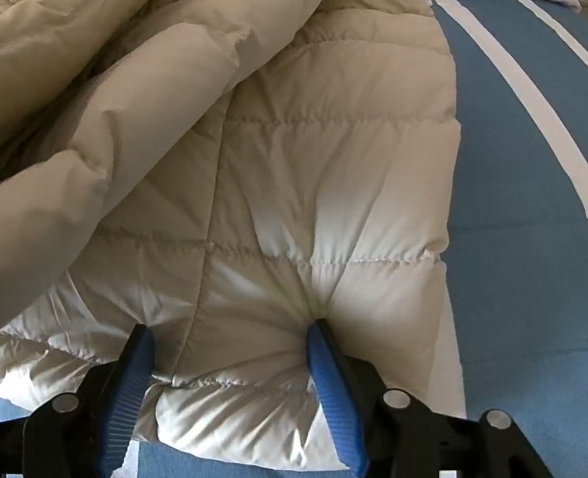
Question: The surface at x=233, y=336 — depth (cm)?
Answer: 10.6

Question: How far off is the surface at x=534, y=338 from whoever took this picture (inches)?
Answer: 5.0

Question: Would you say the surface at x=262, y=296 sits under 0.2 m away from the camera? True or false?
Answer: true

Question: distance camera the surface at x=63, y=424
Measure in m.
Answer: 0.058

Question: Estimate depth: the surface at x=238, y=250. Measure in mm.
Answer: 106

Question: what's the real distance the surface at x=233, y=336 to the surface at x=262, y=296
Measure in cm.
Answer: 1.6

